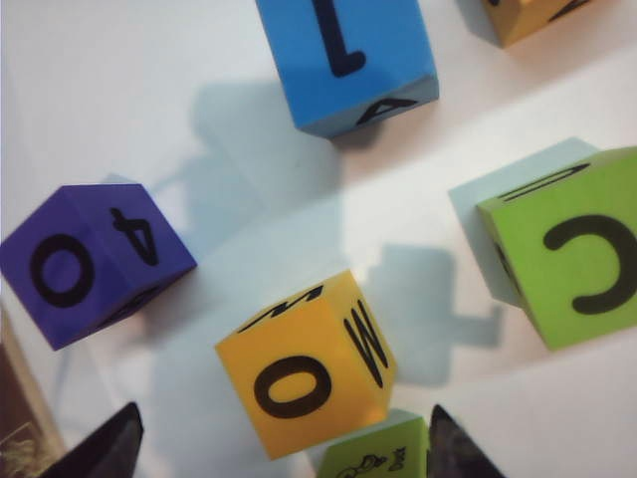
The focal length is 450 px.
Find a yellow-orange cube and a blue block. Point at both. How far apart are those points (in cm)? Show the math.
Yellow-orange cube: pixel (311, 365), depth ≈ 16.7 cm
Blue block: pixel (354, 59), depth ≈ 14.8 cm
Difference across the image ≈ 10.6 cm
Depth difference = 16.7 - 14.8 = 1.9 cm
Distance = √(difference across the image² + depth difference²) = √(10.6² + 1.9²) = 10.8 cm
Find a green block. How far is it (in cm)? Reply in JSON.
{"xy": [562, 229], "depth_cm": 14.0}
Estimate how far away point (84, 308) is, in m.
0.186
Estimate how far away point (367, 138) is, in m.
0.200
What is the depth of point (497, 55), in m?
0.183
